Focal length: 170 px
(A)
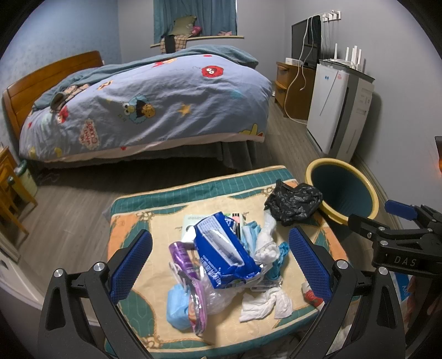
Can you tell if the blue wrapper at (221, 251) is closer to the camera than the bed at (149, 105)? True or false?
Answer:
True.
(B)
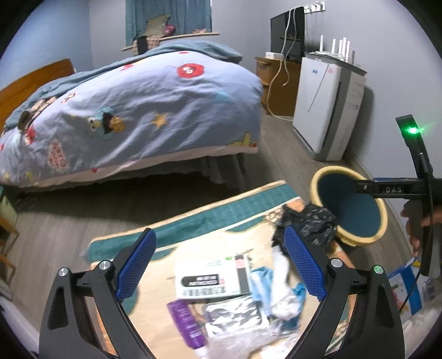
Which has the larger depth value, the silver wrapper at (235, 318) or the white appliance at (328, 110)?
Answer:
white appliance
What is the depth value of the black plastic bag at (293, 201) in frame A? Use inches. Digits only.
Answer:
13.6
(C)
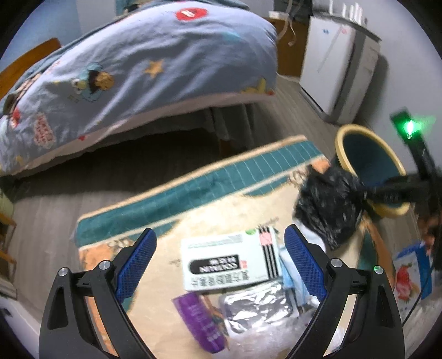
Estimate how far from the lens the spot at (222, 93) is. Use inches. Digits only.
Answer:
12.8
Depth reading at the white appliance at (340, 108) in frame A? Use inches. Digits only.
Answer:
26.8
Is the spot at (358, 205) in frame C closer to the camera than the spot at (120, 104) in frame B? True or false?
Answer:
True.
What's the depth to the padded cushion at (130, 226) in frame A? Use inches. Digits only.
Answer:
14.2
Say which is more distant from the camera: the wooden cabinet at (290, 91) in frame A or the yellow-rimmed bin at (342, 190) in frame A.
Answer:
wooden cabinet
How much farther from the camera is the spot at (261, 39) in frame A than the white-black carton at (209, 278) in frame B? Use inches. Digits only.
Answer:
70.9
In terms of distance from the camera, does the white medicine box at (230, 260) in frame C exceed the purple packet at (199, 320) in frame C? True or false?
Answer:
True.
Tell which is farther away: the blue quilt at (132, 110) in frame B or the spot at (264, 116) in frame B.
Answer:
spot at (264, 116) in frame B
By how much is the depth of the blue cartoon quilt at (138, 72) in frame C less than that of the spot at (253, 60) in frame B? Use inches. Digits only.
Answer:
80.2
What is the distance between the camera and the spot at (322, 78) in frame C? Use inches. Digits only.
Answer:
26.3
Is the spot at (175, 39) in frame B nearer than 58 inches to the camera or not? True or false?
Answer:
False.
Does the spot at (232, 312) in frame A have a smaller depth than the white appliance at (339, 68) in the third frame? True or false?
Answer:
True.
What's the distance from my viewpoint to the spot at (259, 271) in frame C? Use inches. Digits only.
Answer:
7.5
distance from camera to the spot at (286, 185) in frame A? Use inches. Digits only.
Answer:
15.4
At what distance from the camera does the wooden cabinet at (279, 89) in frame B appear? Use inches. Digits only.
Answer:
45.9
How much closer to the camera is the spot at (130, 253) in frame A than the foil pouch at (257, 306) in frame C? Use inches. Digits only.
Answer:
3.6
